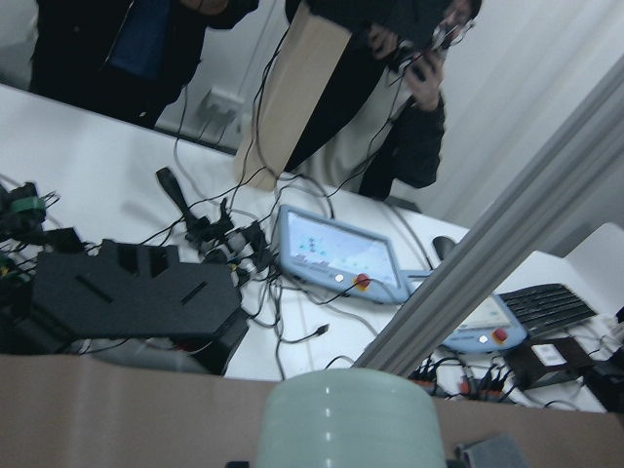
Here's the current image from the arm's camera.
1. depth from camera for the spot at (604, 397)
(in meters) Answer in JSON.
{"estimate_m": 1.048}
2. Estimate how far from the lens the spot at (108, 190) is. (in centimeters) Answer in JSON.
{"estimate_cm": 86.1}
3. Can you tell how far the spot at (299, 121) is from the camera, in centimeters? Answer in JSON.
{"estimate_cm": 99.9}
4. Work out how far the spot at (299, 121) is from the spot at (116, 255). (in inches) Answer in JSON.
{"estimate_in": 21.5}
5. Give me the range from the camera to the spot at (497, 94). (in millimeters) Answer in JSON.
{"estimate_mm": 2533}
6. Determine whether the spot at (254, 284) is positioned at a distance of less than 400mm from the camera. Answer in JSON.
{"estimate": false}
